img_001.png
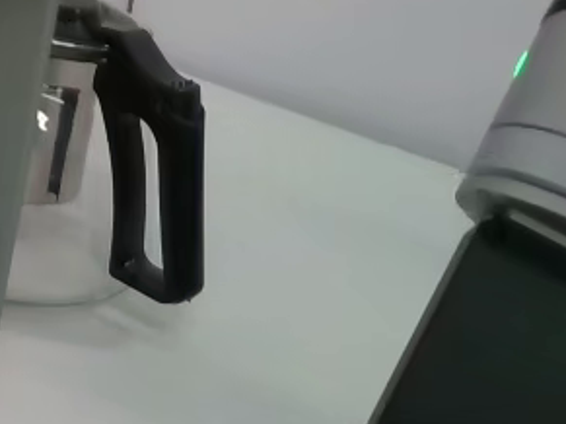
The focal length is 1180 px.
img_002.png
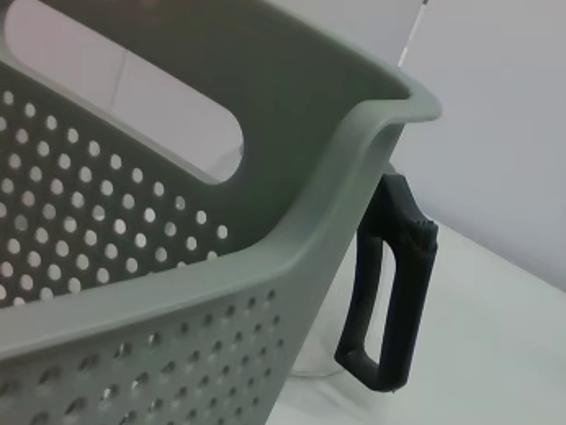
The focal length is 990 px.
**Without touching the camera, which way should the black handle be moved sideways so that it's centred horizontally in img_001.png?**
right

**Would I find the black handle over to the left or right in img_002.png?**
right

